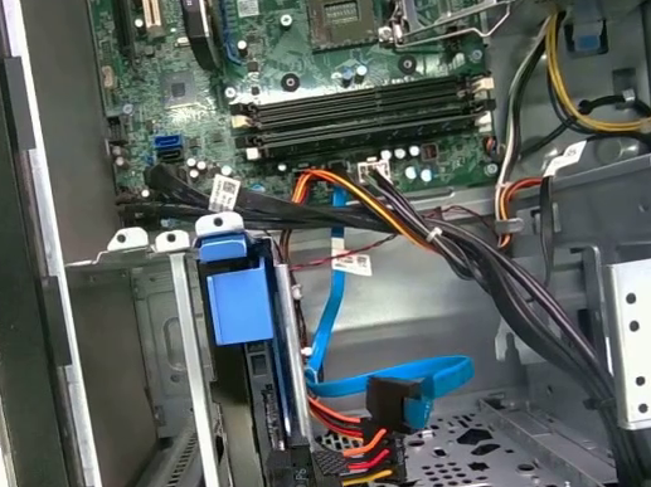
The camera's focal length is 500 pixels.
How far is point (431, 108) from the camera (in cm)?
31.4
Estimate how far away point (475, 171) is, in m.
0.32
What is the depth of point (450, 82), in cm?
31.0
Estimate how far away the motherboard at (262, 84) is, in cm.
30.9
